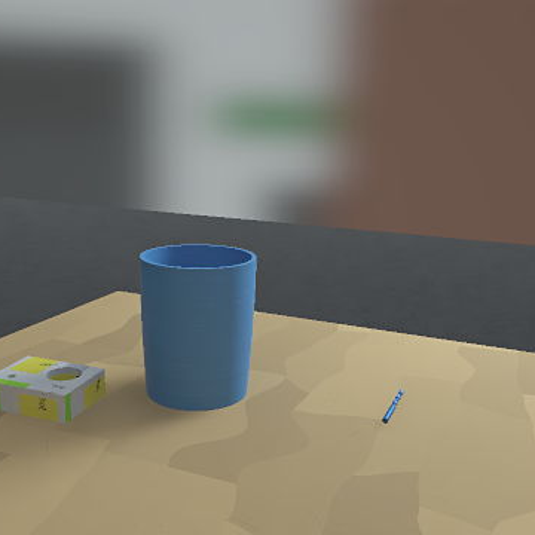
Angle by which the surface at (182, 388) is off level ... 86°
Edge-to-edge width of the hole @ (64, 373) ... 2.5 cm
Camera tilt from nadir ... 77°
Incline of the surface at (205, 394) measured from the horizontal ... 86°
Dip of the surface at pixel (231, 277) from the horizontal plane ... 90°
